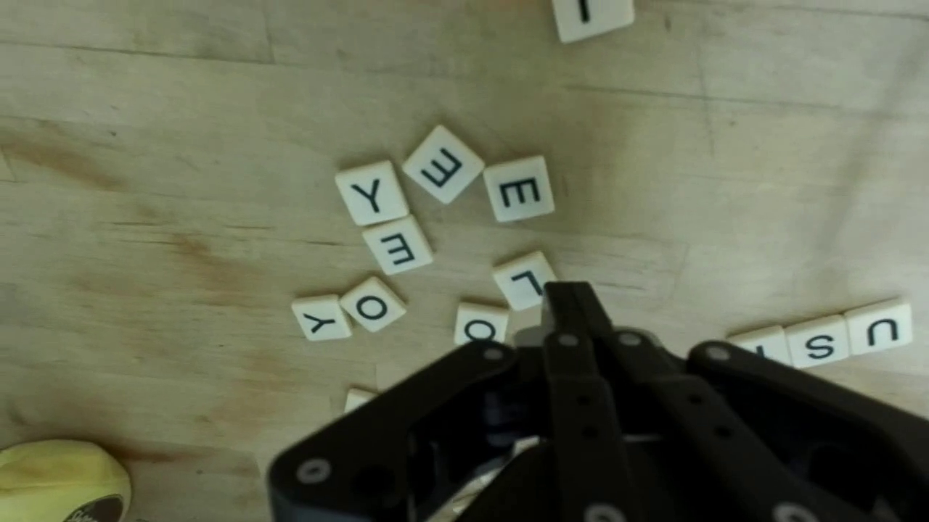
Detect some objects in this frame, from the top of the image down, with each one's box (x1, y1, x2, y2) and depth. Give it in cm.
1. white letter tile: [402, 125, 485, 204]; 16.1 cm
2. white letter tile: [484, 156, 555, 223]; 16.3 cm
3. white letter tile: [335, 161, 409, 226]; 16.8 cm
4. white letter tile: [363, 215, 433, 276]; 17.8 cm
5. white letter tile: [493, 252, 557, 311]; 18.5 cm
6. white letter tile: [339, 277, 406, 332]; 19.4 cm
7. white letter tile: [292, 295, 352, 341]; 20.0 cm
8. white letter tile: [844, 298, 914, 355]; 17.9 cm
9. white letter tile: [454, 302, 509, 346]; 19.5 cm
10. white letter tile: [785, 315, 850, 368]; 18.5 cm
11. yellow fruit: [0, 440, 131, 522]; 23.0 cm

